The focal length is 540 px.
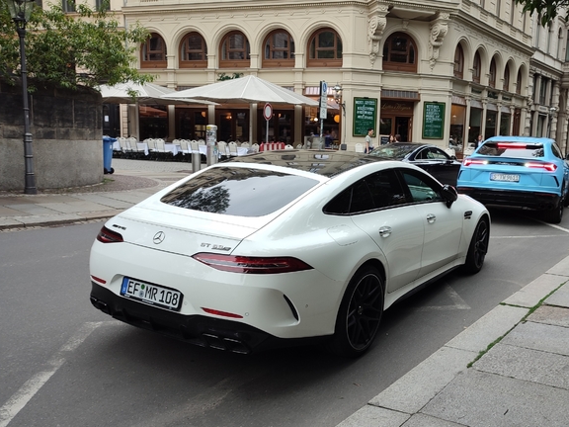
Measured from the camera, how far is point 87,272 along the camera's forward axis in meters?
6.31

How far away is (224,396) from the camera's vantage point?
3.45 m

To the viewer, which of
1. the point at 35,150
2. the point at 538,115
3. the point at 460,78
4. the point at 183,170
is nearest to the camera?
the point at 35,150

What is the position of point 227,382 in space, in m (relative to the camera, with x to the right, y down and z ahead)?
(-0.38, 1.14, 3.66)

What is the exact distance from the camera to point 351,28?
2822 cm

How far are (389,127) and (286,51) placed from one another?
7171mm

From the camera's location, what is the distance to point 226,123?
31810 millimetres

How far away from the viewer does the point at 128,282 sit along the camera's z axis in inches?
146

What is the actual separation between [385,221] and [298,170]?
0.82 metres

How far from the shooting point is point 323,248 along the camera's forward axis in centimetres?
358

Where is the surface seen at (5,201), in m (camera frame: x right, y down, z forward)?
(-5.69, -0.25, 11.09)

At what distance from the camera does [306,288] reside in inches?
135

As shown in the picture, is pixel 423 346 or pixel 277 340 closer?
pixel 277 340

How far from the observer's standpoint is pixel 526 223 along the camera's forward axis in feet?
34.5

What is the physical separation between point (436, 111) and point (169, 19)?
16.1 meters

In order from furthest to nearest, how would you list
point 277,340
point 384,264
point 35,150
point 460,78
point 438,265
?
point 460,78
point 35,150
point 438,265
point 384,264
point 277,340

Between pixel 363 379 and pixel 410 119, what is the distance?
28.7 m

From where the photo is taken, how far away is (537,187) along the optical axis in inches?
389

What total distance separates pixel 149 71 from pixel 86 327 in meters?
29.3

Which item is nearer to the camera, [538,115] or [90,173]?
[90,173]

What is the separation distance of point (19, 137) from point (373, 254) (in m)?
10.7

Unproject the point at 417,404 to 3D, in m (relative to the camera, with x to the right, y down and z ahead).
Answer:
(0.79, 1.14, 3.19)

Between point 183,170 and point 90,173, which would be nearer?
point 90,173
